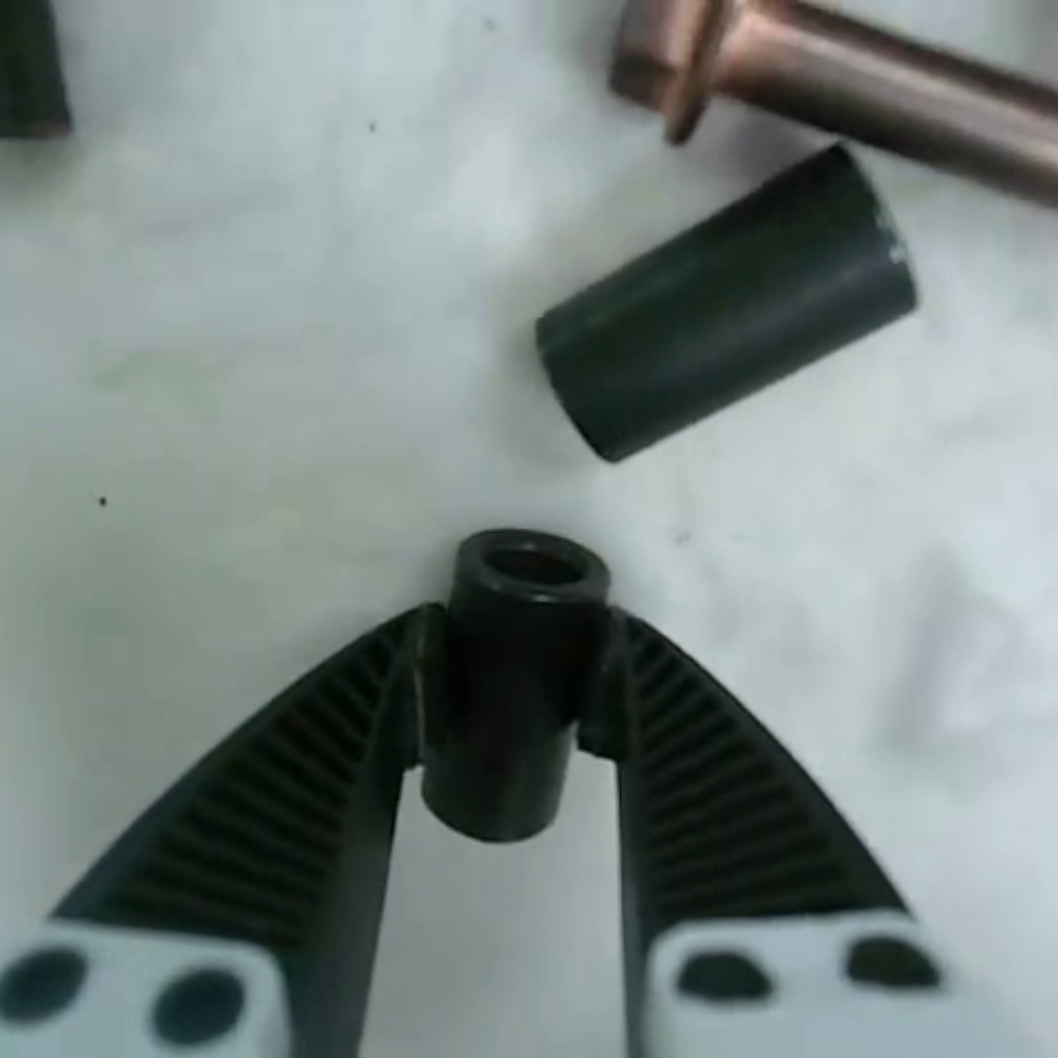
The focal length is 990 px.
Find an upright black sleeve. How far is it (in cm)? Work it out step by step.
Position in the image: (512, 730)
Edges: (454, 829), (552, 537)
Apparent size = √((552 - 454)² + (829 - 537)²) = 308 px
True size ≈ 4.3 cm
Depth = focal length · true size / apparent size = 990 · 4.3 / 308 = 13.8 cm
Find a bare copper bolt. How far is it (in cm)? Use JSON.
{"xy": [911, 111], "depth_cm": 10.4}
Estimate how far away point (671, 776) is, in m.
0.103
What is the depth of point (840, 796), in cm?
14.8
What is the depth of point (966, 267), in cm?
12.0
